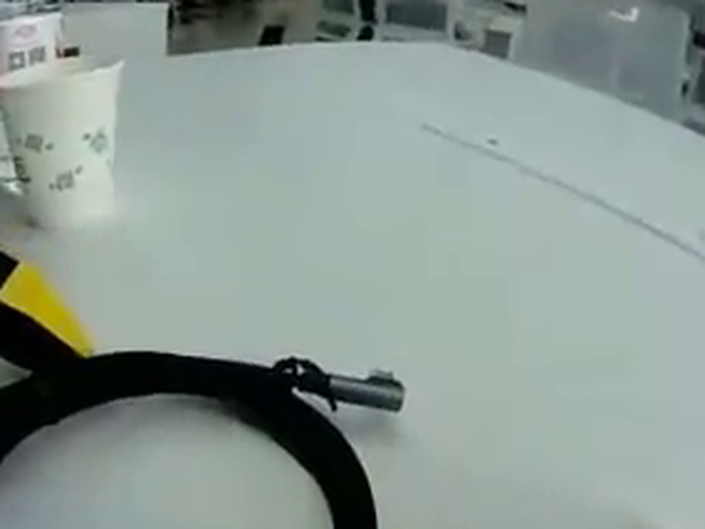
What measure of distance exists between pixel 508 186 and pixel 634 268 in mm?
114

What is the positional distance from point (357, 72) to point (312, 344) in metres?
0.541

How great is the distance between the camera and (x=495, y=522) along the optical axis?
0.135m

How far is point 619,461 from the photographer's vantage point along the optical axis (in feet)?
0.515

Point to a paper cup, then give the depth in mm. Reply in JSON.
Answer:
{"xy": [60, 137], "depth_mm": 224}

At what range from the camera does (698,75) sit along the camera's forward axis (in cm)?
197.8

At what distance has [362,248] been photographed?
26.2 centimetres

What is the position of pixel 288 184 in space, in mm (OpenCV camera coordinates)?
(-40, -50, 324)

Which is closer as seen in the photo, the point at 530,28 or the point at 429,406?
the point at 429,406

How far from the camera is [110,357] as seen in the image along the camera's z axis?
0.502ft

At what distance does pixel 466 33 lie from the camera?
9.710 ft

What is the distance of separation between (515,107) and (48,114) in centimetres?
53.0

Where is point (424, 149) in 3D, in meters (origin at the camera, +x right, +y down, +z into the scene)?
(0.056, -0.091, 0.406)

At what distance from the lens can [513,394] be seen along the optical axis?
0.183 m

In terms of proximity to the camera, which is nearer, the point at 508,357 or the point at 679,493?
the point at 679,493

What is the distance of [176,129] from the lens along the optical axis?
40.5 cm

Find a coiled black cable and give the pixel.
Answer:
(139, 503)

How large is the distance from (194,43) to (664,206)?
4320 millimetres

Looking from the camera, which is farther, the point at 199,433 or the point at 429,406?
the point at 429,406
